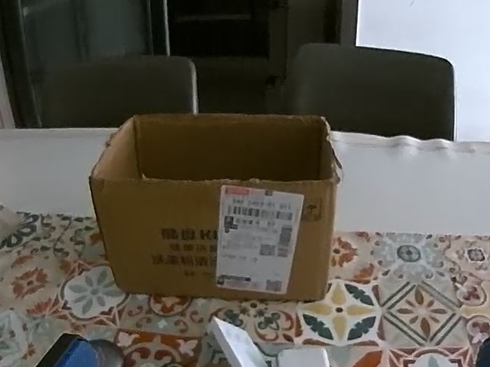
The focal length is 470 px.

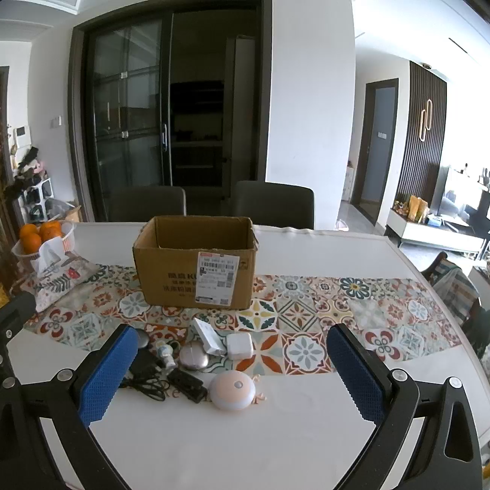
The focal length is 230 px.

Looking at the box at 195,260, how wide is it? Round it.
23 centimeters
